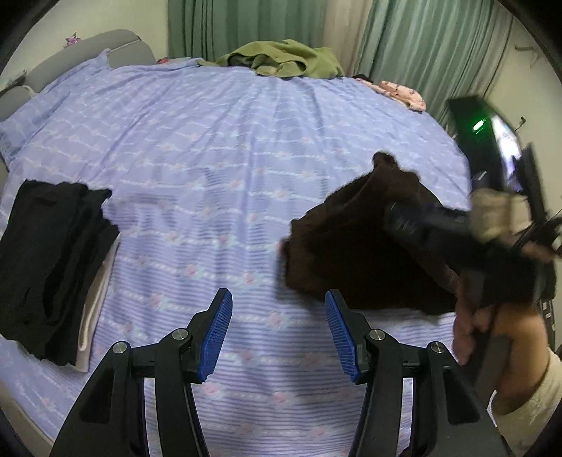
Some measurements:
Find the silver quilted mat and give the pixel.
I can't spot any silver quilted mat.
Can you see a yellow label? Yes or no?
No
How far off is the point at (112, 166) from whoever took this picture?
34.8 centimetres
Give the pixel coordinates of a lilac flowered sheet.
(218, 148)
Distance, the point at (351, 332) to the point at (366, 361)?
1.6 centimetres
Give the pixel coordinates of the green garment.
(288, 61)
